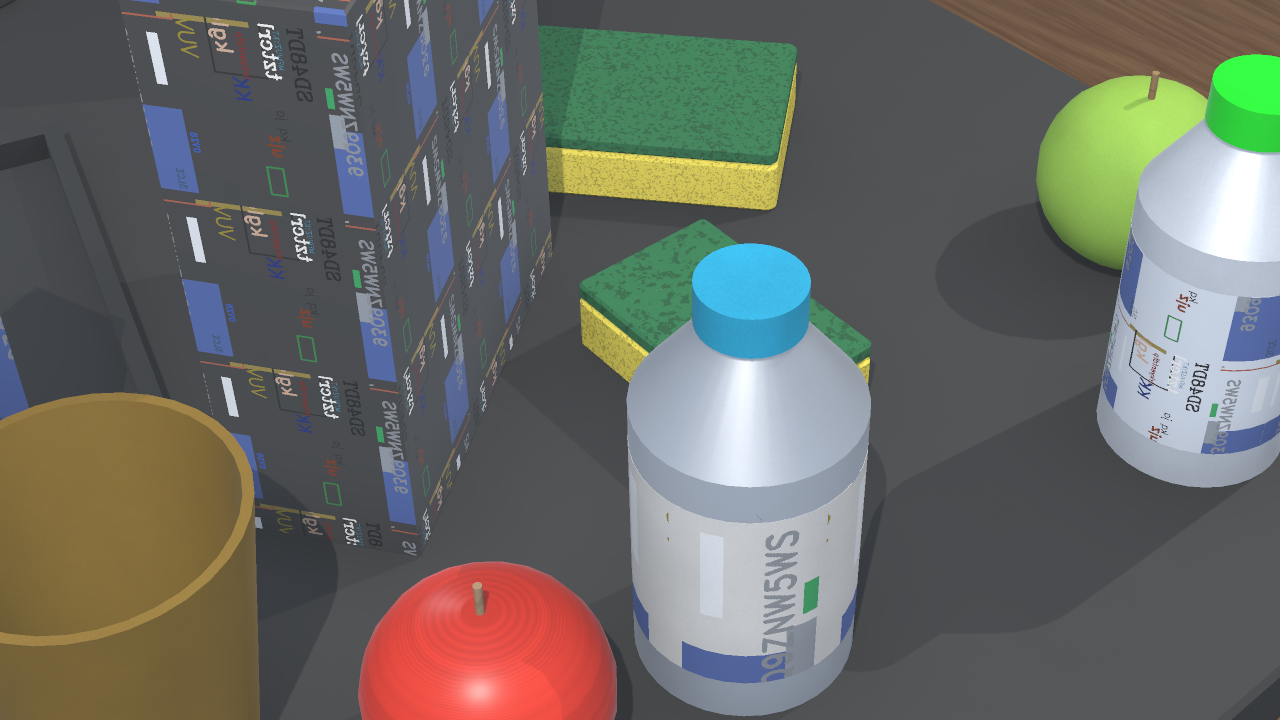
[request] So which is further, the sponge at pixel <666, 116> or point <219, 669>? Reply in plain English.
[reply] Farther: the sponge at pixel <666, 116>
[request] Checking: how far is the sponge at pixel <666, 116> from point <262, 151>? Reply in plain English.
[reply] About 24.7 centimetres.
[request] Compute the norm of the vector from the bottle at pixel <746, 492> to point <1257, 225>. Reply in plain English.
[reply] It's about 17.7 centimetres.
